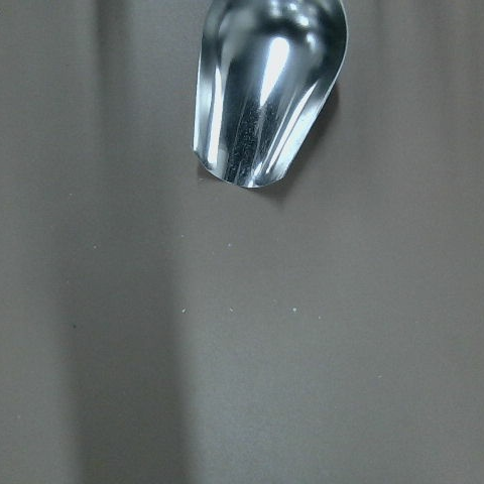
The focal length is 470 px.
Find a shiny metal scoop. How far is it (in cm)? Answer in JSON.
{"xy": [272, 54], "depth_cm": 32.0}
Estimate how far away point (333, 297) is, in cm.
34.8
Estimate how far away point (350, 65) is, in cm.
34.5
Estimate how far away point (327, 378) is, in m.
0.35
